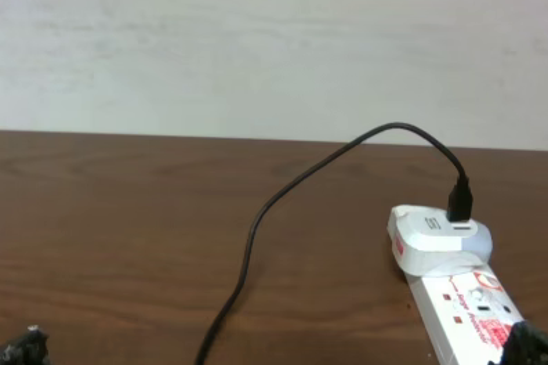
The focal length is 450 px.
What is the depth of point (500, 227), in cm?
43.3
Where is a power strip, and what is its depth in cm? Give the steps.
Position in the image: (468, 310)
Endpoints: (424, 324), (504, 291)
Span in the image = sqrt((504 - 424)^2 + (324 - 291)^2) = 87 px
Physical span ≈ 6.1 cm
Depth = focal length * physical span / span in the image = 450 * 6.1 / 87 = 31.6 cm
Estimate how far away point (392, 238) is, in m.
0.372
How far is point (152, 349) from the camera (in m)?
0.301
